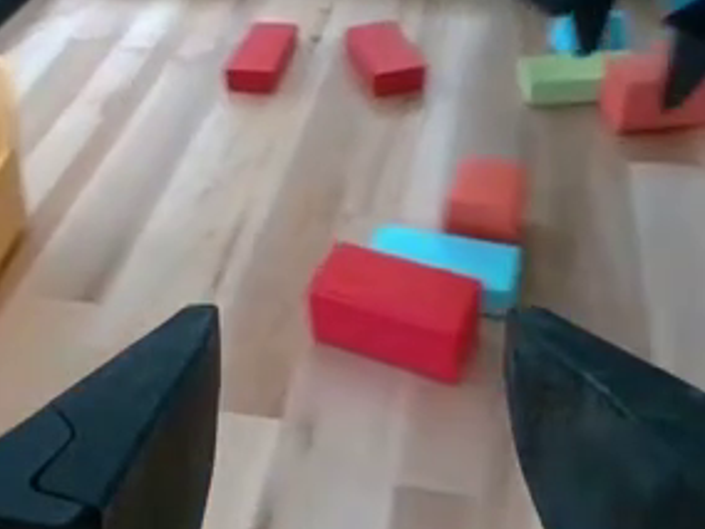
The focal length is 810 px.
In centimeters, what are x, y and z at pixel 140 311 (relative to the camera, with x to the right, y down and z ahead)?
(-9.0, 2.0, 33.8)

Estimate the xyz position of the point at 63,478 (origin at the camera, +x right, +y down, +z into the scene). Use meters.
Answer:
(-0.022, 0.016, 0.062)

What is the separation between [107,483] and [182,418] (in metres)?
0.019

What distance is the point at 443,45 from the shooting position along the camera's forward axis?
493 mm

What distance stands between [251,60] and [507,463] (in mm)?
282

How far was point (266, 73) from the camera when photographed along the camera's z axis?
453mm

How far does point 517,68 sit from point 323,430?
269mm

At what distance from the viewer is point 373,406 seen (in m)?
0.299

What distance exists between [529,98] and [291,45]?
147mm

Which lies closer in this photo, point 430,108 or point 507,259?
point 507,259

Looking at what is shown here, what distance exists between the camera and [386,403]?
300 millimetres

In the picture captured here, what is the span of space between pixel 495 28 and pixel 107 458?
0.482 metres

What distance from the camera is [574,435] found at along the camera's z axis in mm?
89

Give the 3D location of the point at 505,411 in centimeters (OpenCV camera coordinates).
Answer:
(5.4, 5.2, 29.6)

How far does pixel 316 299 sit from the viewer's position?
0.999 feet

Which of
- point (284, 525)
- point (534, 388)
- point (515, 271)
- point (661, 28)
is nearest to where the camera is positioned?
point (534, 388)

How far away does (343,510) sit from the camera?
0.886 feet

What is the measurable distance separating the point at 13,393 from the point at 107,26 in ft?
1.031

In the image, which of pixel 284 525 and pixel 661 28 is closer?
pixel 284 525

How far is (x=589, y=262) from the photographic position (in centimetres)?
35.0

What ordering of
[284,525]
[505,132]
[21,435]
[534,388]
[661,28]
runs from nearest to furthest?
[21,435]
[534,388]
[284,525]
[505,132]
[661,28]

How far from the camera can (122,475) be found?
0.064 meters

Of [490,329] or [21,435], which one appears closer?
[21,435]
